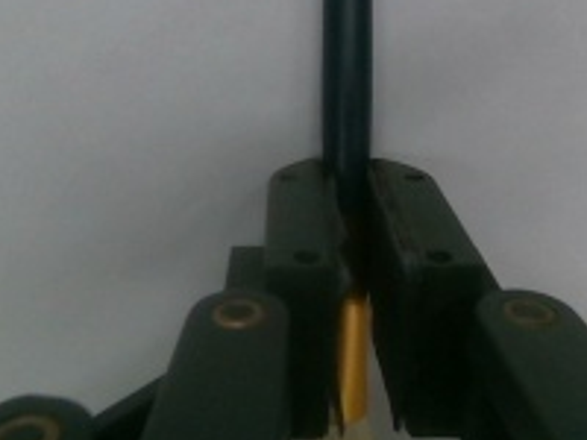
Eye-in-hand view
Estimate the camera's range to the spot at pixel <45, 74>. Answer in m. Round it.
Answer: 0.10 metres
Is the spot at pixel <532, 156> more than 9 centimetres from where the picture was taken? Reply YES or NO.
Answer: YES
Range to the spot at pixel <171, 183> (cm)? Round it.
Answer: 11 centimetres
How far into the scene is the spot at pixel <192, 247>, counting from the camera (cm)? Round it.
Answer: 11 centimetres
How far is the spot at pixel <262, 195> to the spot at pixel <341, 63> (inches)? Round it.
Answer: 1 inch
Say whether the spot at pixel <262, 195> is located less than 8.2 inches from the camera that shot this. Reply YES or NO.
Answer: YES
